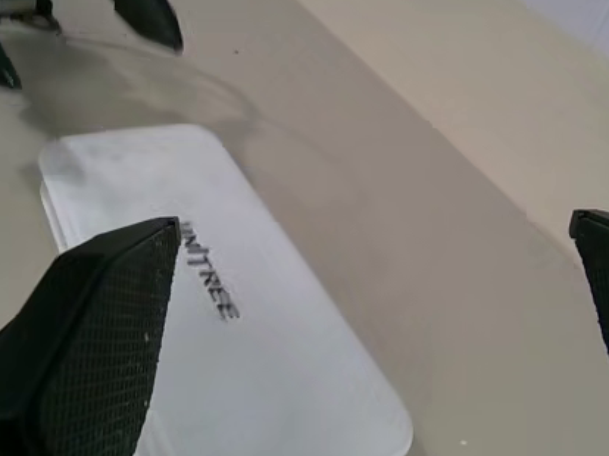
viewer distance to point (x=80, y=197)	274 mm.
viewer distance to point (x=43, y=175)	282 mm.
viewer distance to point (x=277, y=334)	239 mm.
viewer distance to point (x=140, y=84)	377 mm.
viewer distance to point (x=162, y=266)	96 mm.
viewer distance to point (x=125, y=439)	77 mm.
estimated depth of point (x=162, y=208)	282 mm.
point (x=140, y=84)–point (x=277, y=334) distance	217 mm.
